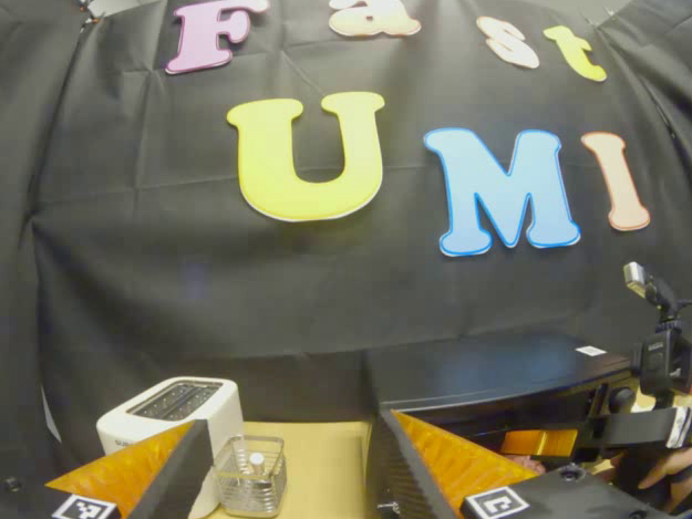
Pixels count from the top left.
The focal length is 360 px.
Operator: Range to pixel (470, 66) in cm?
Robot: 79.6 cm
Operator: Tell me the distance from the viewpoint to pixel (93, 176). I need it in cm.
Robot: 64.7 cm
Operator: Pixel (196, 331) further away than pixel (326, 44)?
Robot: no
